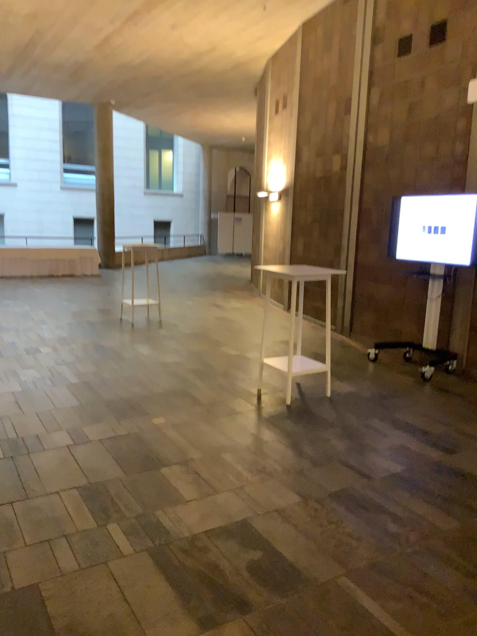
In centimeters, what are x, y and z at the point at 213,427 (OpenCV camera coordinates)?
(-18, 89, 400)

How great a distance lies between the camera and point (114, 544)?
254 cm

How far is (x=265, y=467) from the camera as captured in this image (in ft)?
11.1

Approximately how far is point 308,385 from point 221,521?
224 cm

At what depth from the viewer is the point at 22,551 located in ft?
8.10

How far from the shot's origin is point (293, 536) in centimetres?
264

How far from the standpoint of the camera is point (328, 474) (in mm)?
3297

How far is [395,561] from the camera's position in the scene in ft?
8.11

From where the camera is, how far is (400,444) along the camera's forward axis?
3.75 metres

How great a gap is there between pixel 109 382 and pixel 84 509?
84.4 inches

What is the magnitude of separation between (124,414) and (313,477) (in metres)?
1.65

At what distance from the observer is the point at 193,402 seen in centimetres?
449

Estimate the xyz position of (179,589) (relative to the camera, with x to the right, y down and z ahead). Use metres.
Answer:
(-0.25, 1.19, 2.25)

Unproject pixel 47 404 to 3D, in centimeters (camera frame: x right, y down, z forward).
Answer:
(-156, 77, 428)

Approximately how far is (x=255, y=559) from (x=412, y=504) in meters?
1.04

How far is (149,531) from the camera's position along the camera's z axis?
2643mm

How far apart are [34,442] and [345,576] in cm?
227
